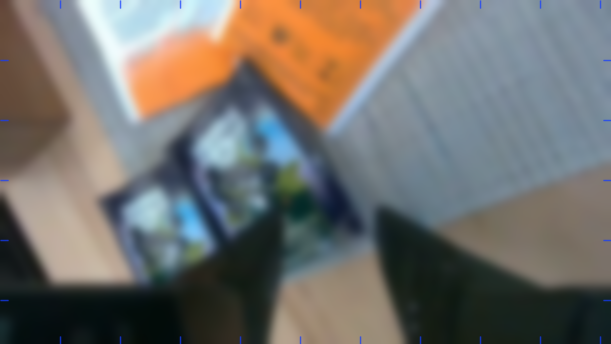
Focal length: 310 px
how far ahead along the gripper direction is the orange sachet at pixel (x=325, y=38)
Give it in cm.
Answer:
1.5 centimeters
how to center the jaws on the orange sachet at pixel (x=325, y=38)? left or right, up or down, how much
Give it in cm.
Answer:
left 0.4 centimeters / up 6.1 centimeters
